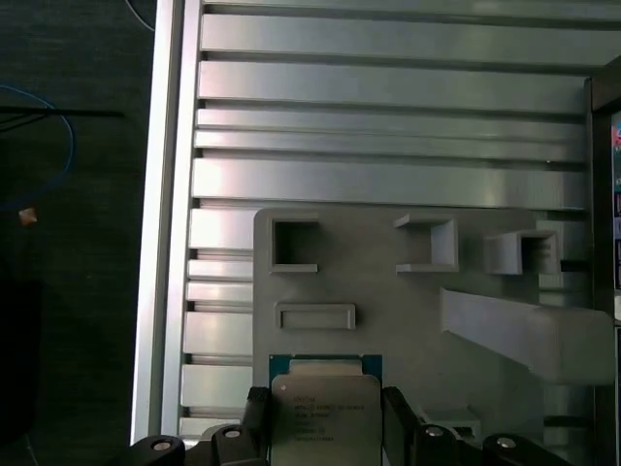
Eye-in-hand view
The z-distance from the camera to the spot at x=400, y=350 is 286 millimeters.
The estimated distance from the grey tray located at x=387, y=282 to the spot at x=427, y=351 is 60 millimeters.
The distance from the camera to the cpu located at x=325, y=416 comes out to 140 millimeters.
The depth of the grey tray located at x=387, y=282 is 289 millimeters.
